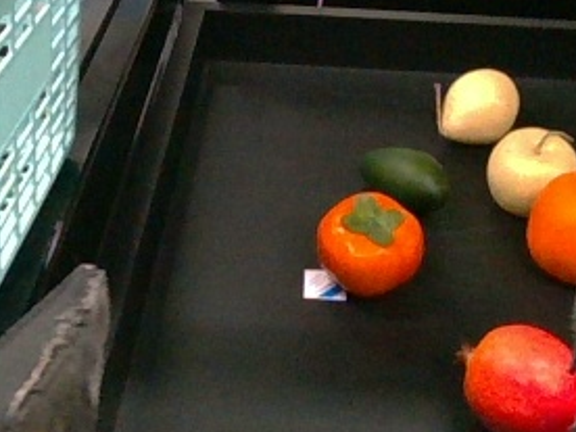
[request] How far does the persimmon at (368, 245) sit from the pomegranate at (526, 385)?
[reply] About 16.8 centimeters
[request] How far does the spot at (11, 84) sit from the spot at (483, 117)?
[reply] About 57.4 centimeters
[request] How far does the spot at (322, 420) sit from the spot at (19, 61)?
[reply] About 33.0 centimeters
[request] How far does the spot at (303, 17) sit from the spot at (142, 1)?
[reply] About 24.8 centimeters
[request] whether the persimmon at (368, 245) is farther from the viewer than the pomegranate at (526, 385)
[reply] Yes
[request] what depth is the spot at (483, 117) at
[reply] About 86.1 centimeters
